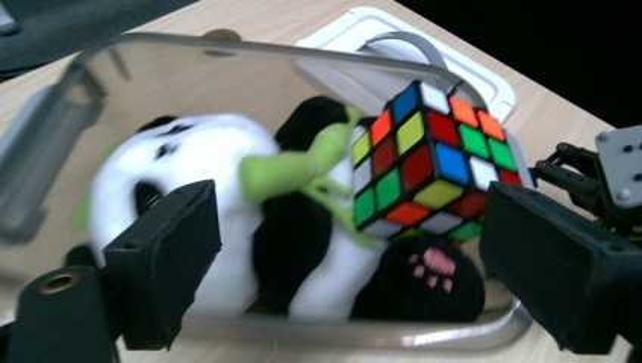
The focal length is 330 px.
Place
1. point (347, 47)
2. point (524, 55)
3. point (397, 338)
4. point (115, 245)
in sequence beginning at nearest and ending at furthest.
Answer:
point (115, 245) < point (397, 338) < point (347, 47) < point (524, 55)

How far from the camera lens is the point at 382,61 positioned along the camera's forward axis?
208 millimetres

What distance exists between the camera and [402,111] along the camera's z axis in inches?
6.17

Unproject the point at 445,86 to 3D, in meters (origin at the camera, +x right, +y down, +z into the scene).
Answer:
(0.078, -0.060, 0.206)

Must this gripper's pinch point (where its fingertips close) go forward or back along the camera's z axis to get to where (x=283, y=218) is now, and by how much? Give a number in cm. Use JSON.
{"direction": "forward", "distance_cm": 4.4}

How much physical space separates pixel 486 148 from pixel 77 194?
209 mm

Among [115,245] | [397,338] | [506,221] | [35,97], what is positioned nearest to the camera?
[115,245]

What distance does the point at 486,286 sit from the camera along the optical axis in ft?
0.493

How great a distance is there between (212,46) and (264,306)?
0.155m

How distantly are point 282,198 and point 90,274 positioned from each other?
0.101m

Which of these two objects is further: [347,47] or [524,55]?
[524,55]

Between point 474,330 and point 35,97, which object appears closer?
point 474,330

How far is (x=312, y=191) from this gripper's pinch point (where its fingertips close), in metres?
0.048

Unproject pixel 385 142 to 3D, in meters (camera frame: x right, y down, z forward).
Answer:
(0.031, -0.019, 0.161)

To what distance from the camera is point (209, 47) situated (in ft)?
0.653

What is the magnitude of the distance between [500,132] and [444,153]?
49 mm

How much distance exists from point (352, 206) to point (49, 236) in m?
0.148

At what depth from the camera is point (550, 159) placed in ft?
0.944

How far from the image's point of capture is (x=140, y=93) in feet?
0.701

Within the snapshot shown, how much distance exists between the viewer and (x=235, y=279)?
0.162 metres

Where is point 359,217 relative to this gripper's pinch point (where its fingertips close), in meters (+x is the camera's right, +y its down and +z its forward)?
(0.009, 0.010, 0.047)

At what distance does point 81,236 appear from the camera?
0.577 ft

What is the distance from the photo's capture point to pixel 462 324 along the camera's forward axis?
0.429 ft

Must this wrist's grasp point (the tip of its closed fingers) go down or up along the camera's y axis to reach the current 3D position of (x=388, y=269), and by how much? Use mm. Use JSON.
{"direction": "down", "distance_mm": 33}

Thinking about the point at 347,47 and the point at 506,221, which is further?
the point at 347,47

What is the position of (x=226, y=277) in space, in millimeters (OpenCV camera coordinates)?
(-46, 47, 160)

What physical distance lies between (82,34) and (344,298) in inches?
63.74
